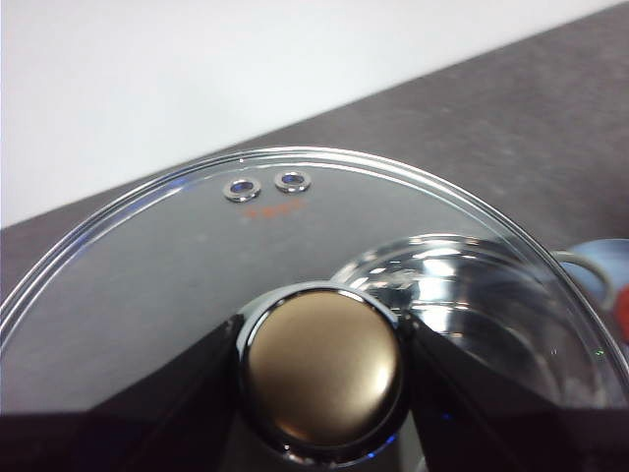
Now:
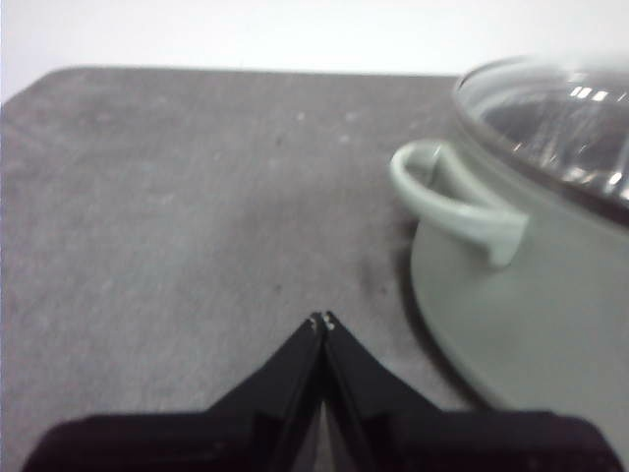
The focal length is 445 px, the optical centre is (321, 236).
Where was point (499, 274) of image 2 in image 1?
out of view
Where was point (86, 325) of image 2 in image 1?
out of view
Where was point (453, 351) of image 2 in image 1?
out of view
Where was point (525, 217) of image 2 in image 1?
out of view
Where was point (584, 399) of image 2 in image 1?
out of view
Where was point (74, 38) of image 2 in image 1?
out of view
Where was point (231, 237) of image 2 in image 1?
hidden
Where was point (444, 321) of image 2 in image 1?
out of view
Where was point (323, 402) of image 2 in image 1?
on the gripper
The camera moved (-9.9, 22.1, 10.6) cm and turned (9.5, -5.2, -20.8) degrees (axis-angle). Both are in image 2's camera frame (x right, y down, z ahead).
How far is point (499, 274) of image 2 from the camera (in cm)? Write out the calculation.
Same point in image 1: out of view, so can't triangulate
Depth by eye ≈ 18.7 cm
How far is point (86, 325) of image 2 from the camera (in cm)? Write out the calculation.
Same point in image 1: out of view, so can't triangulate
Depth by eye ≈ 27.6 cm
